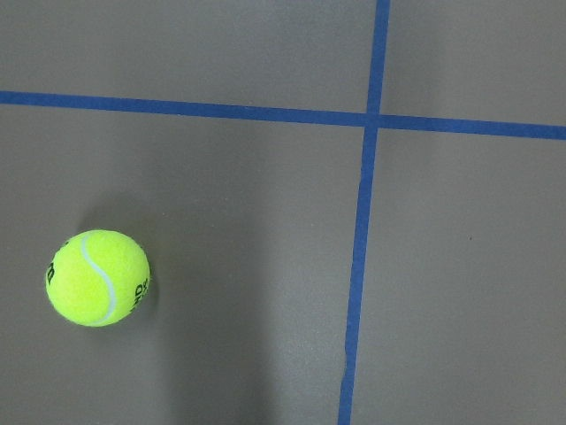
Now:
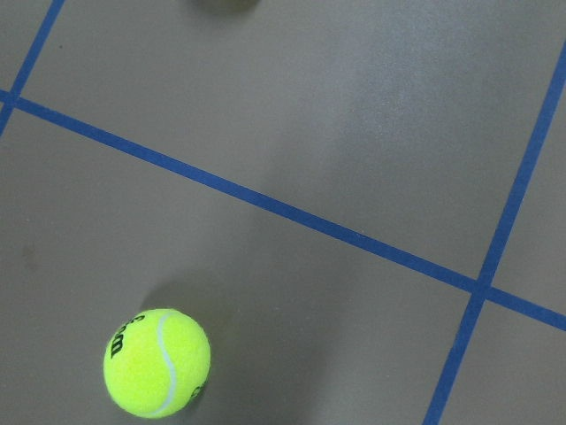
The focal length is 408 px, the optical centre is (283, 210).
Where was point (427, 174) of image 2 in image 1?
[293, 27]
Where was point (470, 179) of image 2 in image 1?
[334, 18]
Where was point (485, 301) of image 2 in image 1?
[379, 129]
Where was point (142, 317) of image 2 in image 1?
[66, 243]
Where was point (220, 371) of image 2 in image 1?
[166, 271]
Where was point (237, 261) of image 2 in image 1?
[146, 170]
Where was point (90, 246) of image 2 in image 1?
[7, 203]
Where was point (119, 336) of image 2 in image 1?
[51, 265]
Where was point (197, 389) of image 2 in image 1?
[140, 287]
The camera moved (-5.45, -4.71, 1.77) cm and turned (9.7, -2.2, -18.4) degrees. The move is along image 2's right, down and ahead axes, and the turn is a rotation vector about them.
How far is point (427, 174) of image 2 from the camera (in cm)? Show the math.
Same point in image 1: (293, 27)
Lens distortion: small
Corrected for the turn = (293, 27) rotated by (-9.7, 2.2, 18.4) degrees = (351, 117)
Parallax in x = 351 - 427 = -76 px
Pixels from centre = 351 - 283 = 68 px
Depth = (focal length * move right - pixels from centre * move ahead) / parallax = (408 * (-5.45) - 68 * 1.77) / (-76) = (-2223.6 - 120.36) / (-76) = -2343.96 / (-76) = 30.8 cm
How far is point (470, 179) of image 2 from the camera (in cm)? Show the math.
Same point in image 1: (334, 18)
Lens distortion: small
Corrected for the turn = (334, 18) rotated by (-9.7, 2.2, 18.4) degrees = (391, 121)
Parallax in x = 391 - 470 = -79 px
Pixels from centre = 391 - 283 = 108 px
Depth = (focal length * move right - pixels from centre * move ahead) / parallax = (408 * (-5.45) - 108 * 1.77) / (-79) = (-2223.6 - 191.16) / (-79) = -2414.76 / (-79) = 30.6 cm
